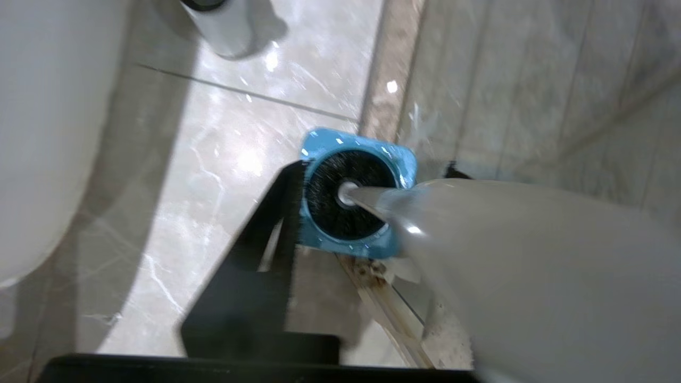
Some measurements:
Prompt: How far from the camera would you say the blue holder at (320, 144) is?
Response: I'd estimate 28.8 centimetres.

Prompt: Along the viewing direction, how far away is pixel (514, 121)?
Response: Close to 48.3 centimetres.

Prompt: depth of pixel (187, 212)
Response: Around 44.0 centimetres.

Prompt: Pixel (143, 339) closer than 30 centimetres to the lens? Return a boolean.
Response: false

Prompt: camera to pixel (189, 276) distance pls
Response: It's about 44.4 centimetres away.

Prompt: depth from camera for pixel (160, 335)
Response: Looks like 44.2 centimetres.

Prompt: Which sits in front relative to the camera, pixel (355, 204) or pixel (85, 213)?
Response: Pixel (355, 204) sits closer.

